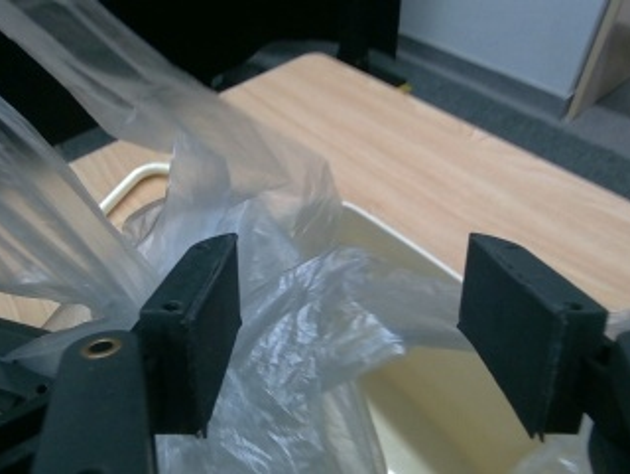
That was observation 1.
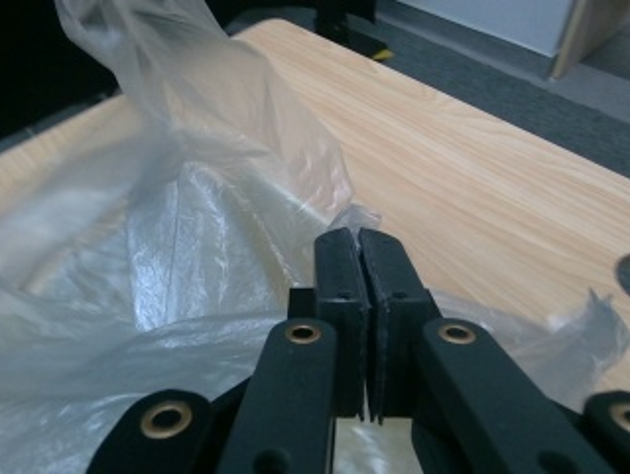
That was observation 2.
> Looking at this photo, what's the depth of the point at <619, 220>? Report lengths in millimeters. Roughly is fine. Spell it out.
Three hundred thirty-three millimetres
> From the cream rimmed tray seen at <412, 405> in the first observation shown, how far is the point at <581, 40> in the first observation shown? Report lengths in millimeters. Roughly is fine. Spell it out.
One thousand four hundred fifteen millimetres
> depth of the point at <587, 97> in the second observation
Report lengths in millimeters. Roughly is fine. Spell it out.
One thousand three hundred twenty-seven millimetres
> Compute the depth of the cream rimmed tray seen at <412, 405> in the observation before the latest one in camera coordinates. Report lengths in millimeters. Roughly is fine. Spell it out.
Two hundred eighty-six millimetres
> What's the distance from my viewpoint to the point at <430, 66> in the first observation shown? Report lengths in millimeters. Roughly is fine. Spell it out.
One thousand seven hundred forty-eight millimetres
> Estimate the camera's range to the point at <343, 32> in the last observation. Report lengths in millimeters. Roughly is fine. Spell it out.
One thousand five hundred seventy-one millimetres
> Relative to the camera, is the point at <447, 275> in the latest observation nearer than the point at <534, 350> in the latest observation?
Nope
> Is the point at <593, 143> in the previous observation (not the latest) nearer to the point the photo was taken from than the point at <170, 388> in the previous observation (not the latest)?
Nope
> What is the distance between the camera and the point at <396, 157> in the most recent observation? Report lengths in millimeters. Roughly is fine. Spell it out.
Four hundred five millimetres
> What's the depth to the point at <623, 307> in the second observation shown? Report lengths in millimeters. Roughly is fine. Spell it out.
Two hundred eighty-nine millimetres
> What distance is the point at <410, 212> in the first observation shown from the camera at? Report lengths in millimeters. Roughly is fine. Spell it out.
Four hundred six millimetres
